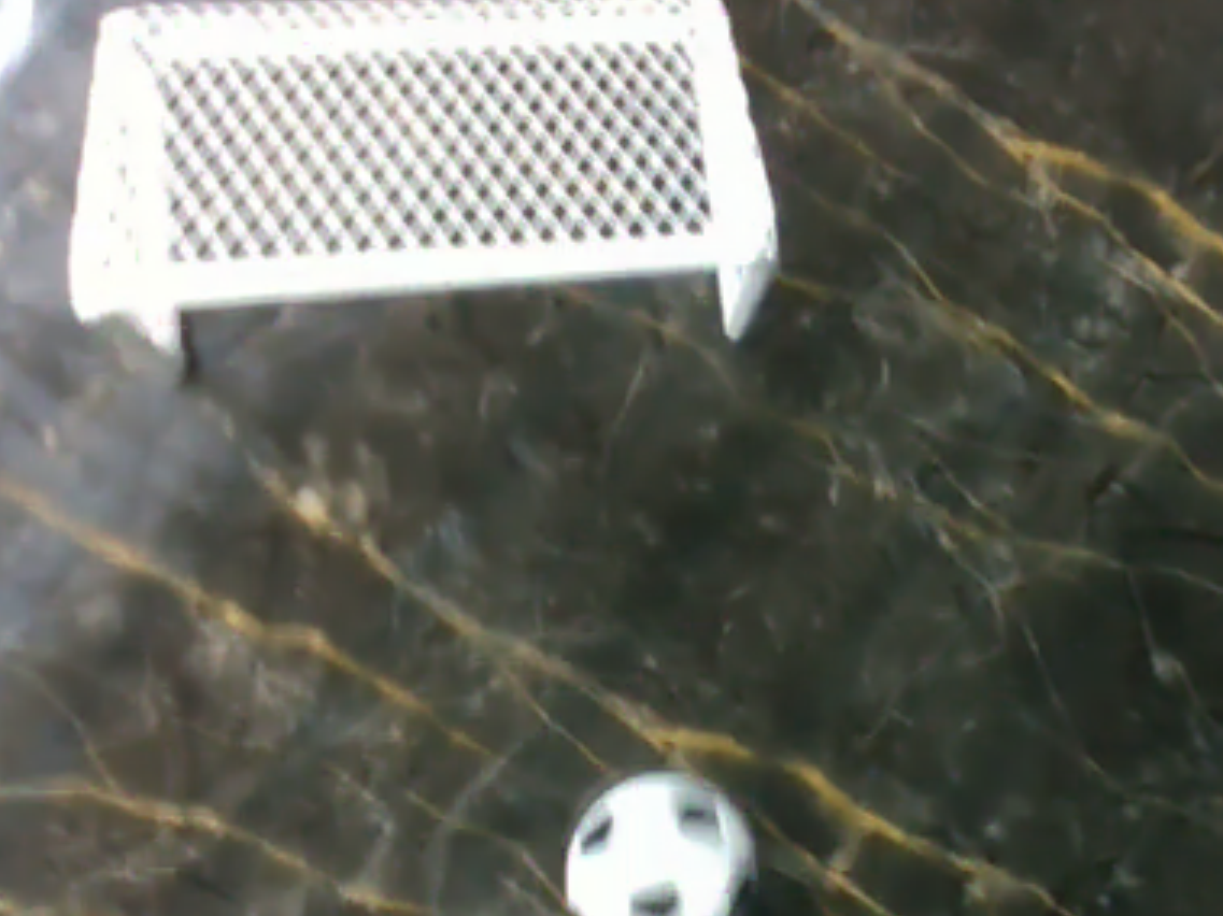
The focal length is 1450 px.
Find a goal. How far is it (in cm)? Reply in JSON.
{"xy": [408, 149], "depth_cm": 29.2}
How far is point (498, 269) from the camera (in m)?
0.236
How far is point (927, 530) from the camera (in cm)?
30.7
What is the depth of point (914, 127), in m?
0.313
